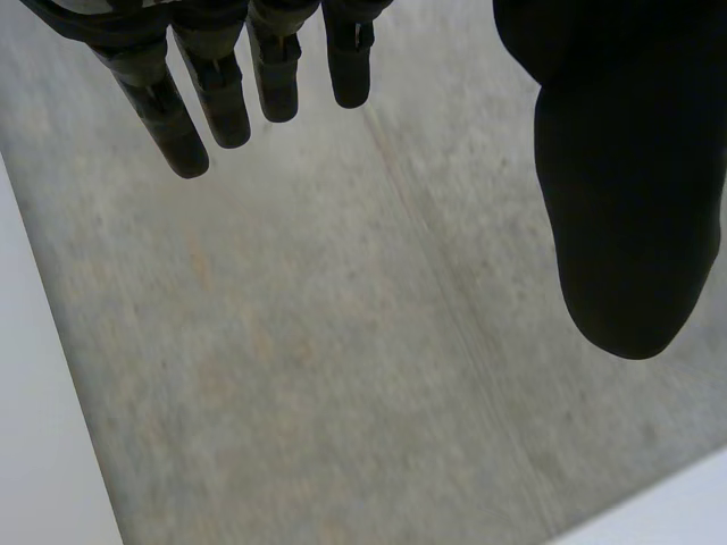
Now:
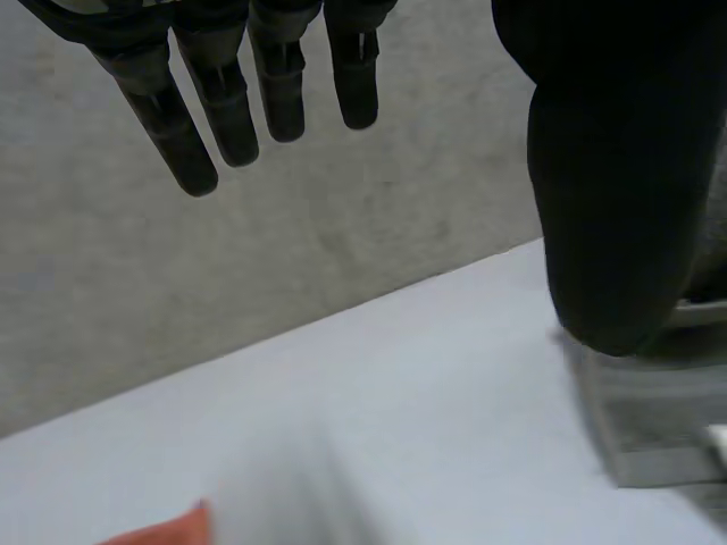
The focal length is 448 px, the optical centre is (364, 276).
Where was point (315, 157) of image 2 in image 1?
[514, 375]
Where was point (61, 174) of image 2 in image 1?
[317, 423]
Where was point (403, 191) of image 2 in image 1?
[601, 393]
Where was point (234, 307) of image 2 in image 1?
[461, 529]
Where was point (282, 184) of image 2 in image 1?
[489, 405]
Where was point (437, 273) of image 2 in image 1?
[656, 472]
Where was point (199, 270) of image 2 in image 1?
[427, 495]
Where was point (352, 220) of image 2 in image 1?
[558, 429]
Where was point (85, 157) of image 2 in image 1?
[334, 407]
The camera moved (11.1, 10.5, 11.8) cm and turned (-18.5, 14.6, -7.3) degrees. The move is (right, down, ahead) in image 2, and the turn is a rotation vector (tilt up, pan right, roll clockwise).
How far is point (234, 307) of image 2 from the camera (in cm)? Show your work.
Same point in image 1: (461, 529)
Lens distortion: small
Corrected for the turn = (461, 529) rotated by (18.5, -14.6, 7.3) degrees = (320, 362)
Parallax in x = 320 - 234 = 86 px
Pixels from centre = 320 - 364 = -44 px
Depth = (focal length · move right - pixels from centre · move ahead) / parallax = (448 · 11.1 - (-44) · 11.8) / 86 = (4972.8 - (-519.2)) / 86 = 5492 / 86 = 63.9 cm
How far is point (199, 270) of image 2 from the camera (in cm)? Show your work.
Same point in image 1: (427, 495)
Lens distortion: small
Corrected for the turn = (427, 495) rotated by (18.5, -14.6, 7.3) degrees = (294, 334)
Parallax in x = 294 - 199 = 95 px
Pixels from centre = 294 - 364 = -70 px
Depth = (focal length · move right - pixels from centre · move ahead) / parallax = (448 · 11.1 - (-70) · 11.8) / 95 = (4972.8 - (-826)) / 95 = 5798.8 / 95 = 61.0 cm
